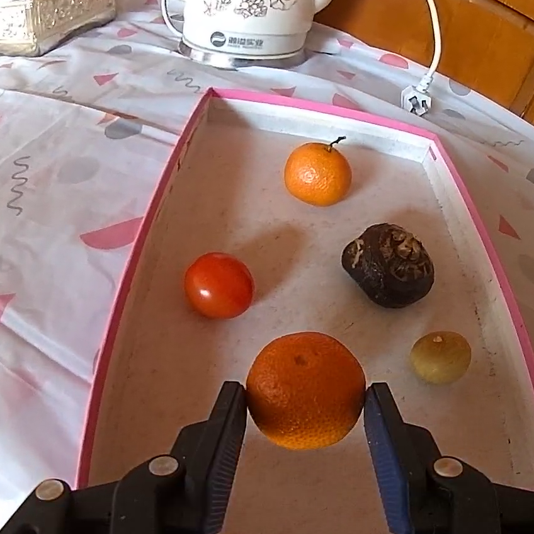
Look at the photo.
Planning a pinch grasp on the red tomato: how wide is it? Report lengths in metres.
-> 0.029 m.
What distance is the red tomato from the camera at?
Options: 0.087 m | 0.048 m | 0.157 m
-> 0.157 m
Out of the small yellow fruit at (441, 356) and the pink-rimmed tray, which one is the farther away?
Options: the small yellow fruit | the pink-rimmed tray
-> the small yellow fruit
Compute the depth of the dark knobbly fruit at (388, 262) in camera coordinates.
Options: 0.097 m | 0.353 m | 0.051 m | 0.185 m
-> 0.185 m
